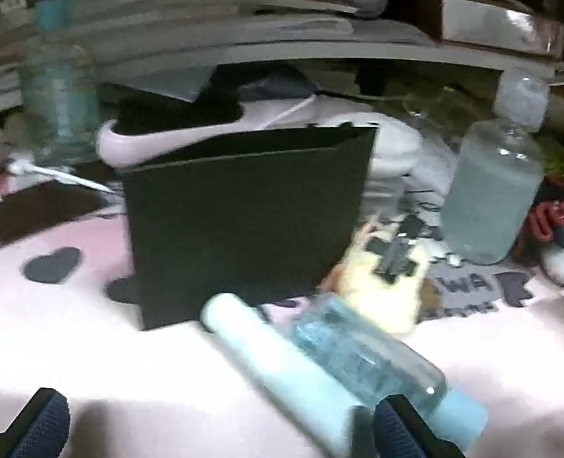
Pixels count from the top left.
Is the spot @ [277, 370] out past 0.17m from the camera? No.
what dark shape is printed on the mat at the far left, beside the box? a dark heart
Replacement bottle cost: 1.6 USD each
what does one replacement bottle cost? One replacement bottle costs 1.6 USD.
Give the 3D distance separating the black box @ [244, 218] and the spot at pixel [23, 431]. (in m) About 0.093m.
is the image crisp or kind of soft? It's fairly soft and blurry, with little fine detail.
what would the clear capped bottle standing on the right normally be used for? It's normally used for holding and dispensing liquid.
